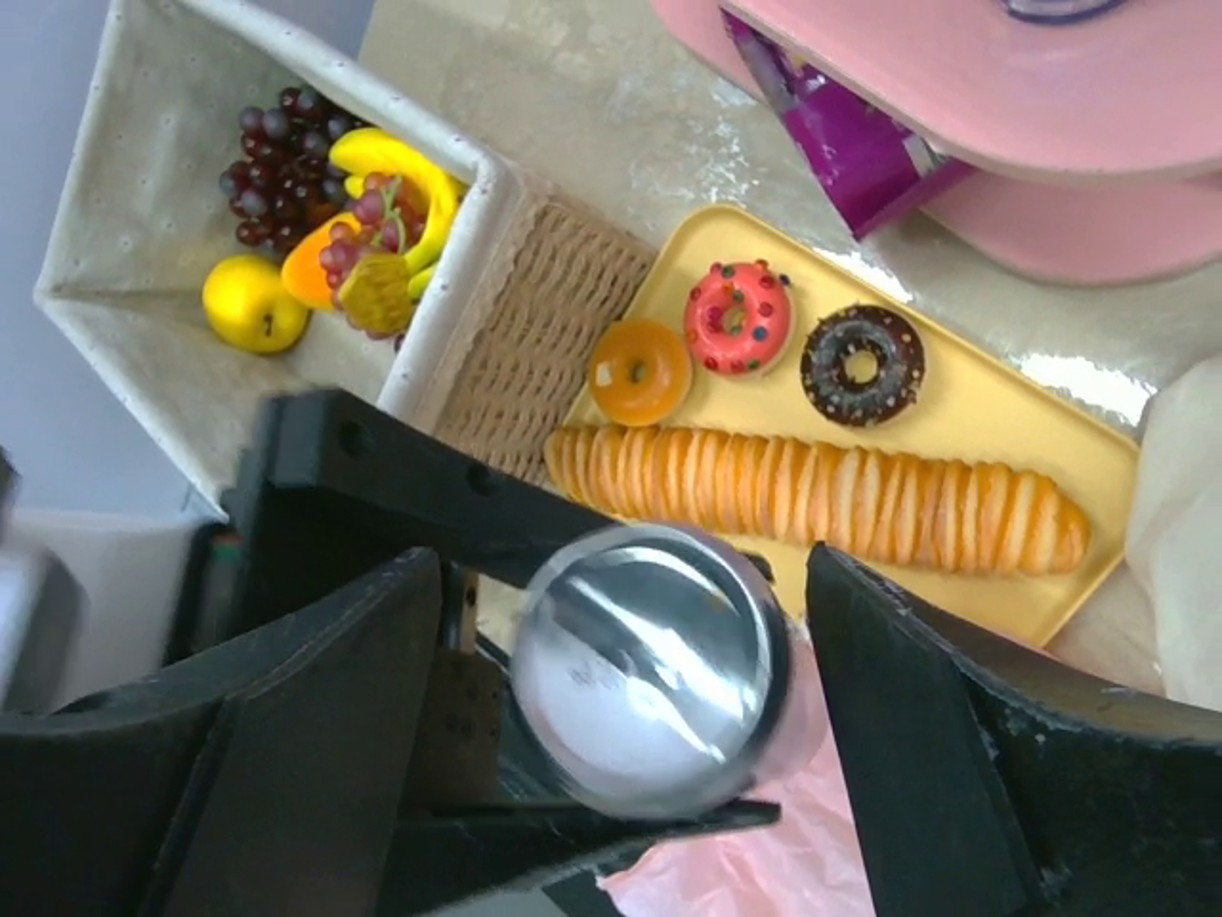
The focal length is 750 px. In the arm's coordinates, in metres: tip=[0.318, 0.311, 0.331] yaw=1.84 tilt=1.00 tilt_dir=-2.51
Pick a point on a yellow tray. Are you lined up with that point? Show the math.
Yellow tray: pixel (982, 411)
Spot straight below the gripper: (619, 560)
Offset right in the image ≈ 0.046 m
Offset up in the image ≈ 0.056 m
Image right, in the arm's axes = (cos(yaw), sin(yaw)) = (cos(1.84), sin(1.84)) = (-0.266, 0.964)
Image up, in the arm's axes = (-sin(yaw), cos(yaw)) = (-0.964, -0.266)
Move = offset right × image right + offset up × image up = 0.046 × (-0.266, 0.964) + 0.056 × (-0.964, -0.266) = (-0.066, 0.029) m
Target = tip + move = (0.318, 0.311) + (-0.066, 0.029) = (0.252, 0.340) m
Distance to move = √((-0.066)² + 0.029²) = 0.072 m
Lined up (within 0.02 m)? 0.072 ≥ 0.02, so no
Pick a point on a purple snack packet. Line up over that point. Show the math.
Purple snack packet: pixel (875, 170)
Spot straight below the gripper: (619, 560)
Offset right in the image ≈ 0.011 m
Offset up in the image ≈ 0.157 m
Image right, in the arm's axes = (cos(yaw), sin(yaw)) = (cos(1.84), sin(1.84)) = (-0.266, 0.964)
Image up, in the arm's axes = (-sin(yaw), cos(yaw)) = (-0.964, -0.266)
Move = offset right × image right + offset up × image up = 0.011 × (-0.266, 0.964) + 0.157 × (-0.964, -0.266) = (-0.154, -0.031) m
Target = tip + move = (0.318, 0.311) + (-0.154, -0.031) = (0.164, 0.280) m
Distance to move = √((-0.154)² + (-0.031)²) = 0.157 m
Lined up before moving (within 0.02 m)? 0.157 ≥ 0.02, so no
